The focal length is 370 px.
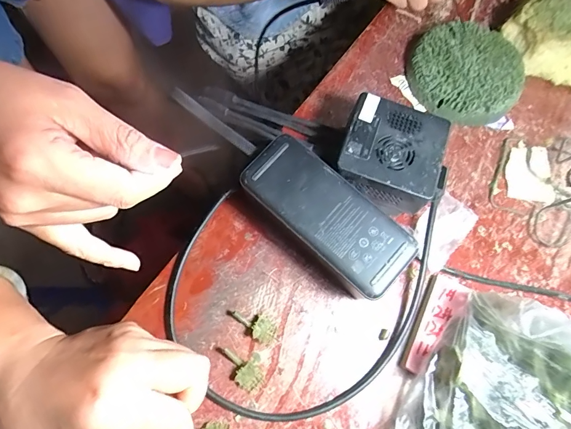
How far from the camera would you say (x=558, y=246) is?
0.301 meters

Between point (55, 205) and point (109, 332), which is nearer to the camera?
point (55, 205)

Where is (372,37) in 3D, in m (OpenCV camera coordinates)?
(0.090, -0.182, 0.379)

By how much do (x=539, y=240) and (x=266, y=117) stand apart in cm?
25.6

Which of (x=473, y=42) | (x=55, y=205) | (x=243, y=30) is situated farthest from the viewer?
(x=243, y=30)

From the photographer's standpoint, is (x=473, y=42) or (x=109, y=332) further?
(x=473, y=42)

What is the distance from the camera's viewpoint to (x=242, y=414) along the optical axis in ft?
0.847

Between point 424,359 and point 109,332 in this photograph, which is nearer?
point 109,332

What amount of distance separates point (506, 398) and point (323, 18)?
20.20 inches

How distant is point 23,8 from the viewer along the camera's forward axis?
49.5 cm

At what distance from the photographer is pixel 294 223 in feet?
0.829

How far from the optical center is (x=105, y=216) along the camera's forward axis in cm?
21.8

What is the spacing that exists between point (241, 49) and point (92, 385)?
0.485m

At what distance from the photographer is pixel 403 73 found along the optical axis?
0.366m

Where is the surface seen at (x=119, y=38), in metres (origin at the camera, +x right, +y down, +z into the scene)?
(-0.257, -0.272, 0.569)

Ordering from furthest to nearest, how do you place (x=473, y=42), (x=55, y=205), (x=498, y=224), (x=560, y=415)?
(x=473, y=42) → (x=498, y=224) → (x=560, y=415) → (x=55, y=205)

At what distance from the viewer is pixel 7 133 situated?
0.160 m

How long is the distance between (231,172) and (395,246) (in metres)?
0.856

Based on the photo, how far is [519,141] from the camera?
1.093 feet

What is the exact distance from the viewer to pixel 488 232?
1.012 ft

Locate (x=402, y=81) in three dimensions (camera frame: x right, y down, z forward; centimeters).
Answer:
(11.6, -13.1, 36.2)

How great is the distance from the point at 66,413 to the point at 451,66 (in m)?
0.391

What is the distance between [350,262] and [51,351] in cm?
19.9
